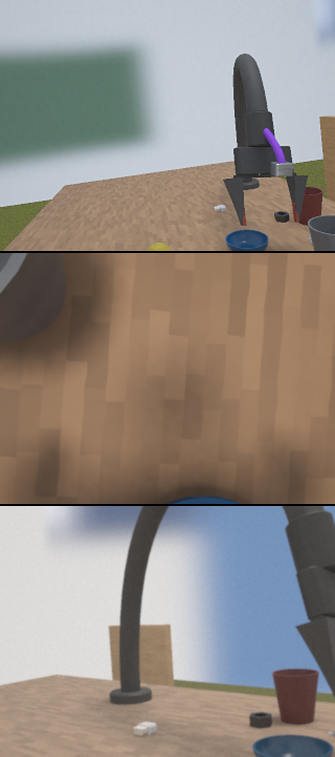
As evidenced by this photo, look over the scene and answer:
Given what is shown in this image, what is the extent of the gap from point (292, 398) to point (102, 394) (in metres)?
0.107

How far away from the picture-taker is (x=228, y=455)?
18.3 centimetres

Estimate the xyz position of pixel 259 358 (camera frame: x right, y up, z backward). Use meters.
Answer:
(0.052, 0.011, -0.184)

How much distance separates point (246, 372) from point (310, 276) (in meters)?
0.067

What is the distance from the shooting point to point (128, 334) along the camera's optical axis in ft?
0.574

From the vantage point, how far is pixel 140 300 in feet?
0.576

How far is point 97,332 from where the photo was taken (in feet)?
0.568

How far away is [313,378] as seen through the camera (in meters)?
0.188

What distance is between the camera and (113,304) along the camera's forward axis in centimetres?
17.4

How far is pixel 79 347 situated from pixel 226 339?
80 mm

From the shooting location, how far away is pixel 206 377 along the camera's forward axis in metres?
0.180

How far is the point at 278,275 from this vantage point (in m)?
0.185

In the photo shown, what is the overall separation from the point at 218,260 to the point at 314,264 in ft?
0.187

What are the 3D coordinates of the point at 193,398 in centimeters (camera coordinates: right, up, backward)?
(1.4, -1.1, -18.0)

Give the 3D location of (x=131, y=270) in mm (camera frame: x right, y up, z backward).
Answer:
(-19, 58, -175)

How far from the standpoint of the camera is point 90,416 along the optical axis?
0.568 feet
